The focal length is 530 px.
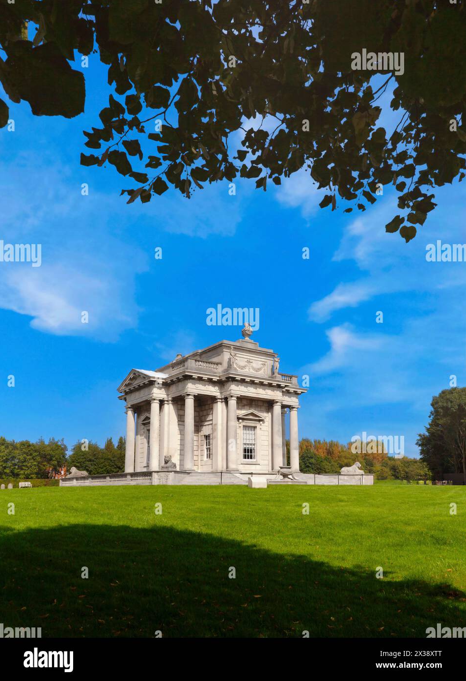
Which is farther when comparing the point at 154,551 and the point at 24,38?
the point at 154,551

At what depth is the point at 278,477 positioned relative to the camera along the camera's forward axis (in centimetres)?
3878

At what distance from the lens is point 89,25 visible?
499 centimetres

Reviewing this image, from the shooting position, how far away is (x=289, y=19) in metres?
6.88

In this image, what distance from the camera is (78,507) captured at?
1834cm

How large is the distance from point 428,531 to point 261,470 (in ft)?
96.2

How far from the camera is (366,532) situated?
580 inches

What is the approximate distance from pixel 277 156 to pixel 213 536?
9777 millimetres

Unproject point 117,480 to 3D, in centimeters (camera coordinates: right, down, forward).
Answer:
(-860, 1037, 3912)

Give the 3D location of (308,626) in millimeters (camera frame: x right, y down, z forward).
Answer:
(1079, 4102, 7571)

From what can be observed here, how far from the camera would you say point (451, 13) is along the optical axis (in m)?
4.18

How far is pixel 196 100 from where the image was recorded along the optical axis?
6418mm

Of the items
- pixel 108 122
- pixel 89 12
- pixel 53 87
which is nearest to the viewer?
pixel 53 87

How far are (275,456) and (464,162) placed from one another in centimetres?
3843

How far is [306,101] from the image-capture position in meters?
6.39

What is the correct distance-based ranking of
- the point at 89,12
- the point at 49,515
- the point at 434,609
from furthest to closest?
the point at 49,515 → the point at 434,609 → the point at 89,12

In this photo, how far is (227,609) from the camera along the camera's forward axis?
26.8 feet

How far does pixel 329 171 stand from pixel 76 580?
805 centimetres

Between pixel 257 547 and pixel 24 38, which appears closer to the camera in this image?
pixel 24 38

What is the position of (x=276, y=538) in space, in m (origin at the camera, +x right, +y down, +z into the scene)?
(1.12, 5.14, 13.68)

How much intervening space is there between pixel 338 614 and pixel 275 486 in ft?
79.0

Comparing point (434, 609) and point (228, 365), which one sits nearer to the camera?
point (434, 609)

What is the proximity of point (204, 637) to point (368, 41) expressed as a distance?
23.5 feet
